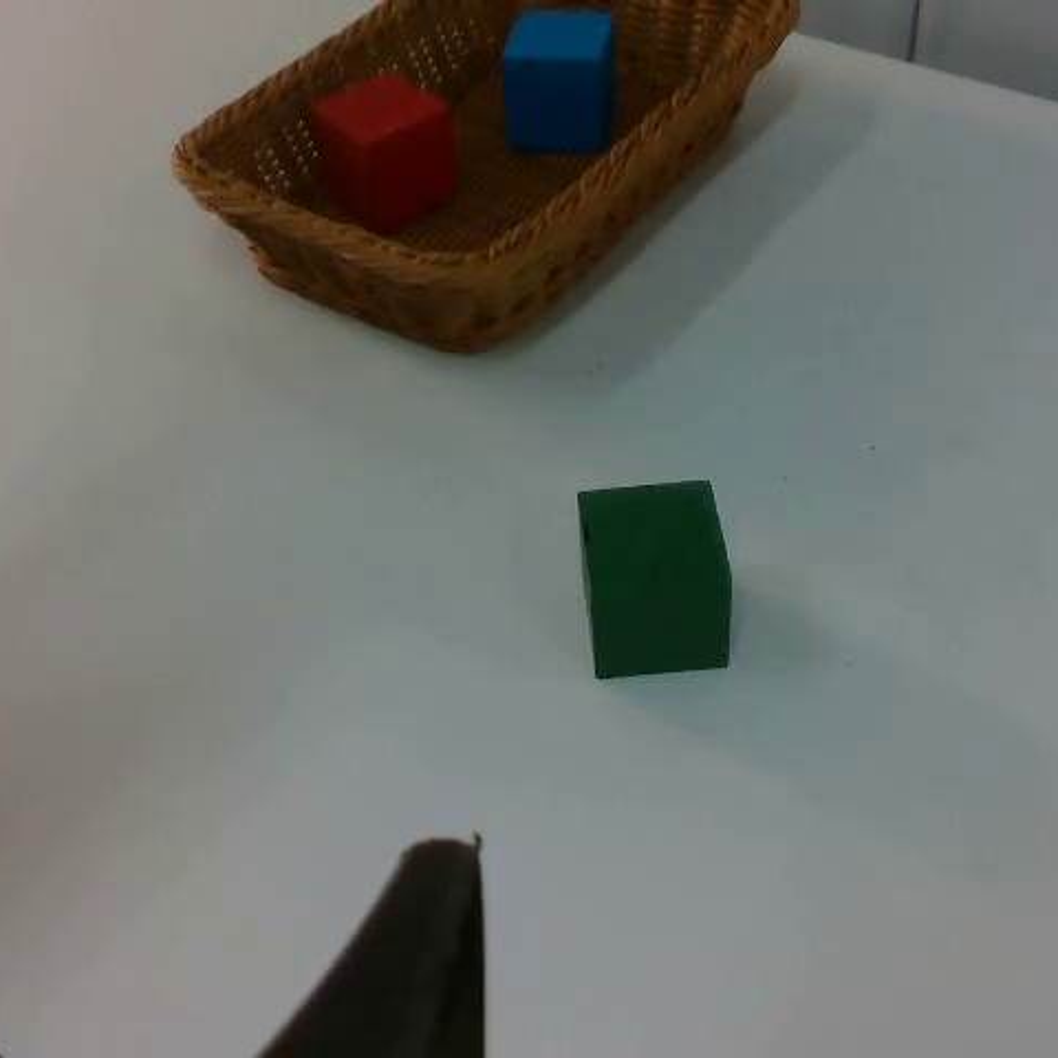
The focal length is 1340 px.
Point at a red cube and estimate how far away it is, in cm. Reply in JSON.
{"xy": [386, 133], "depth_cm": 62.9}
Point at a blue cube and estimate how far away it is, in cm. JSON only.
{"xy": [563, 67], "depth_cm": 66.5}
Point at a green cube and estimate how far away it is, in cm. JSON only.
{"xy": [655, 549], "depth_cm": 46.3}
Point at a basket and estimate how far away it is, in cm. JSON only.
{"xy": [459, 281], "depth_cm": 54.9}
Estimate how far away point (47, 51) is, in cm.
83.2
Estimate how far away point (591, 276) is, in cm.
64.9
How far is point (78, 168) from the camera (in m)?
0.742
